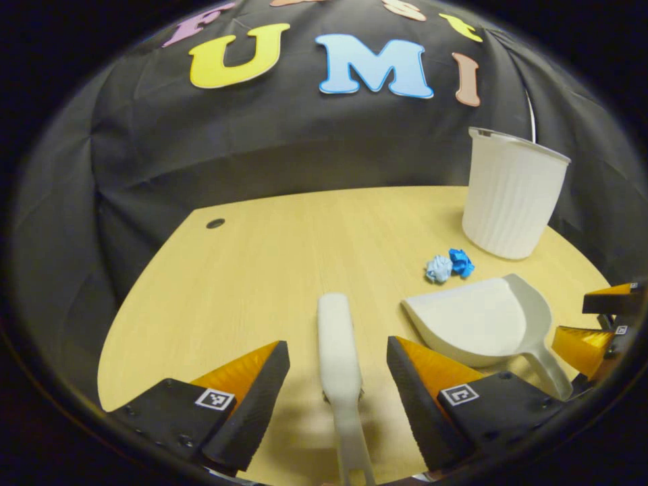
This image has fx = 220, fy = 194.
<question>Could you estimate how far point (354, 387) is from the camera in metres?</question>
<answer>0.138 m</answer>
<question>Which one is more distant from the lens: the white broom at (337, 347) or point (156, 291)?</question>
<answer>point (156, 291)</answer>
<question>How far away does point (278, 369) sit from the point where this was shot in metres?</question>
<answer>0.112 m</answer>
